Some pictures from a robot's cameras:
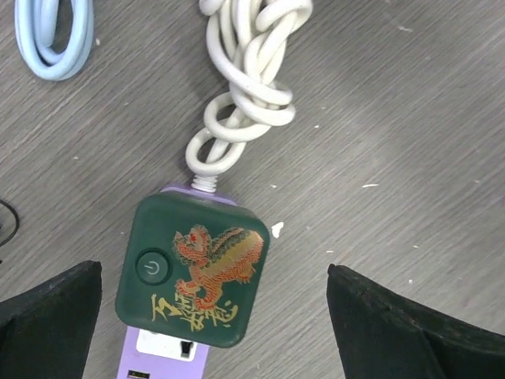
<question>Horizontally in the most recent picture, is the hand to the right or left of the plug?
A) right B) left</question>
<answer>A) right</answer>
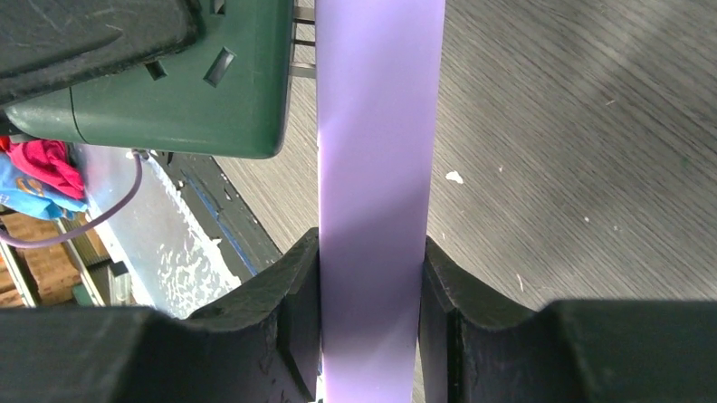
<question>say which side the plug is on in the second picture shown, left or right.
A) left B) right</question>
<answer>A) left</answer>
